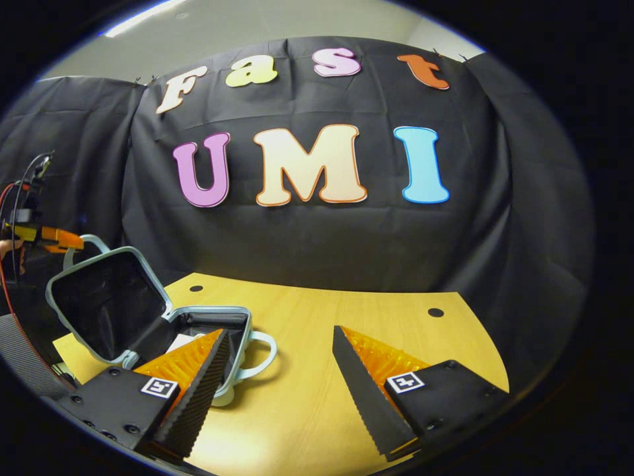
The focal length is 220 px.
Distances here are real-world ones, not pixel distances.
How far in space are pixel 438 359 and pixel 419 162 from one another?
25.84 inches

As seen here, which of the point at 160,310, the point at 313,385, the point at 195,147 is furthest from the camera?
the point at 195,147

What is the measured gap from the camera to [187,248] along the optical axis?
2.639 ft

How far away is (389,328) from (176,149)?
3.661 ft

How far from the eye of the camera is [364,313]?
1.917 ft

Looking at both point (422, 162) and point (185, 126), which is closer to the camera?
point (422, 162)

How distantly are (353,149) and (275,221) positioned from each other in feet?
1.313

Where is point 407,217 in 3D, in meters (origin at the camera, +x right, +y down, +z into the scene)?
(0.303, -0.078, 0.652)

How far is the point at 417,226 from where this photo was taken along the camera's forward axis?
651 mm

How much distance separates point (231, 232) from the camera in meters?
0.757

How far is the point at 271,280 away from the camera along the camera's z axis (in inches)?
30.67

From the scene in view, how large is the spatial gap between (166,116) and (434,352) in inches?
59.52

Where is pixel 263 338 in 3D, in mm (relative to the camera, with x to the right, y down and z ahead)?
(-111, 254, 407)

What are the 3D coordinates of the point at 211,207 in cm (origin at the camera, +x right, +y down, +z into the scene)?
(-40.7, -13.8, 74.6)

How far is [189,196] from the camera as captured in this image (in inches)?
29.03

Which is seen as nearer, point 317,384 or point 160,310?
point 317,384

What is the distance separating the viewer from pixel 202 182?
0.724m

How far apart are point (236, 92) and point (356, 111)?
52.7cm

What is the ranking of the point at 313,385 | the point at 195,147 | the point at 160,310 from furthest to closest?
the point at 195,147 → the point at 160,310 → the point at 313,385

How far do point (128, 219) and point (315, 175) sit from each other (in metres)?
1.000

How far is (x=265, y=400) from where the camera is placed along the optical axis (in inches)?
10.49

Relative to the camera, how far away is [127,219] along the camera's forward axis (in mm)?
786

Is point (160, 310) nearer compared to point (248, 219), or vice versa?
point (160, 310)
